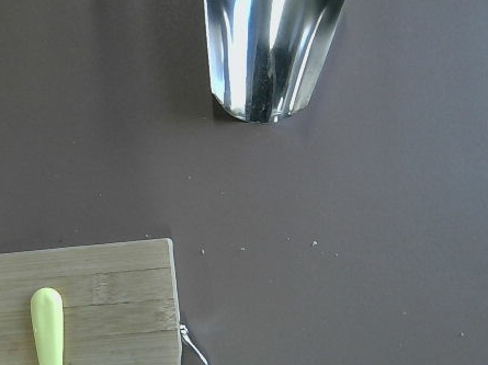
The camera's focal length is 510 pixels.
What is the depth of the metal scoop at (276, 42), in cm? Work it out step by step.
Actual size ≈ 8.2 cm
Edge pixels: (207, 42), (330, 42)
Size in pixels = 330 - 207 = 123 px
Depth = focal length × actual size / size in pixels = 510 × 8.2 / 123 = 34.0 cm
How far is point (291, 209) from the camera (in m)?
0.368
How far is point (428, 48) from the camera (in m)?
0.360
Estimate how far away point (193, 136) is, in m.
0.373
